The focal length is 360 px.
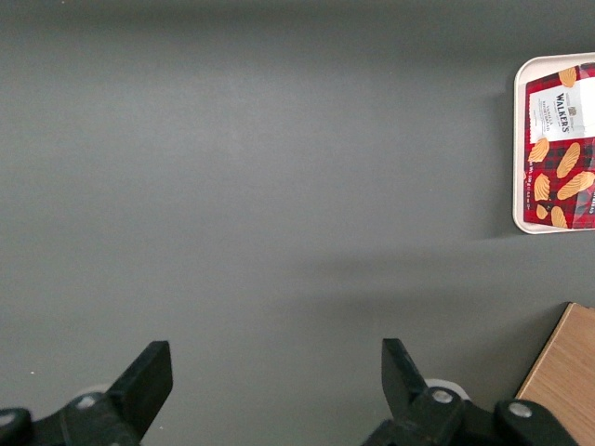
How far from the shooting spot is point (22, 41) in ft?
1.733

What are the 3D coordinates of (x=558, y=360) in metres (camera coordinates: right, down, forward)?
(0.402, 0.208, 0.558)

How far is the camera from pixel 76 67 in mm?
533

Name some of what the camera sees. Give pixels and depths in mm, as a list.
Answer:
- box (561, 158): 492 mm

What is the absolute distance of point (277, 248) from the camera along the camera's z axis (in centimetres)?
57.3

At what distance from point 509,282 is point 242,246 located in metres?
0.436

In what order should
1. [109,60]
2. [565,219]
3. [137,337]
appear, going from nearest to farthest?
[565,219] < [109,60] < [137,337]

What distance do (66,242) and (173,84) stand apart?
0.302 metres

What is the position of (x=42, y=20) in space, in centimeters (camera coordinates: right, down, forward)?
(-37.5, -30.2, 52.4)

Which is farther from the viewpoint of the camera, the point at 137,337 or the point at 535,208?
the point at 137,337

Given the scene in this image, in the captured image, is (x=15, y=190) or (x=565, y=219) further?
(x=15, y=190)

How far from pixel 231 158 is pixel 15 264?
0.389m

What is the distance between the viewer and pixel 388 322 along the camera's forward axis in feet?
1.939

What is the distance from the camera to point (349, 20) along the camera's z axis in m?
0.524

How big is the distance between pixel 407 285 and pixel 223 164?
1.145 feet

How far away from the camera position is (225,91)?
538mm

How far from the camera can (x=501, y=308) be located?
0.588 metres

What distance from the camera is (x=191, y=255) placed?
574 mm
